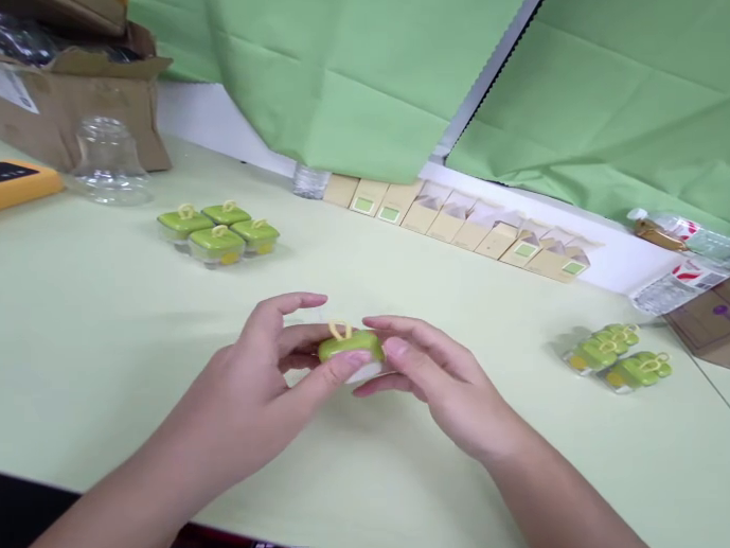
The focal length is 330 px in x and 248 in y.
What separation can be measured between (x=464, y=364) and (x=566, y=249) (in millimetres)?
510

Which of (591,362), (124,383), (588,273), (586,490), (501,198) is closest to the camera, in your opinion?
(586,490)

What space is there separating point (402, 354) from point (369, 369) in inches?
1.40

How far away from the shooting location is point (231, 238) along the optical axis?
384mm

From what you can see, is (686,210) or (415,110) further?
(686,210)

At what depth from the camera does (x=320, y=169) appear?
22.43 inches

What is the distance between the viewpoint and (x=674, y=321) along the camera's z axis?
57.7cm

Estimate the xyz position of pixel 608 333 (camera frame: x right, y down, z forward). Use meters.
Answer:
(0.335, 0.109, 0.418)

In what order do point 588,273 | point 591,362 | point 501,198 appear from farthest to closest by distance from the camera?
point 588,273 → point 501,198 → point 591,362

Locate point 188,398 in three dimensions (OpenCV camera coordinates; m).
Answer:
(-0.095, 0.091, 0.199)

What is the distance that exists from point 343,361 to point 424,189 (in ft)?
1.62

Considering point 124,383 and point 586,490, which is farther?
point 124,383

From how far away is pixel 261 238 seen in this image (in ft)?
1.37

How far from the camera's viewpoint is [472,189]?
57.7cm

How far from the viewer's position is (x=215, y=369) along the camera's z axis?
0.20m

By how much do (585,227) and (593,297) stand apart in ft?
0.63

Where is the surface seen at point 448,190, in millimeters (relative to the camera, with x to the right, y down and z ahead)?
(154, -202, 594)

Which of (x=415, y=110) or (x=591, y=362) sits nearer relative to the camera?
(x=591, y=362)

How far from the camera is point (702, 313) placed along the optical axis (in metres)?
0.53

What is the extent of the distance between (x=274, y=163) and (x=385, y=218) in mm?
267

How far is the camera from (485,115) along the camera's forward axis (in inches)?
23.47

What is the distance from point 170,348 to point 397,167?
443mm

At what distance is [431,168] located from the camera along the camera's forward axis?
0.58 meters
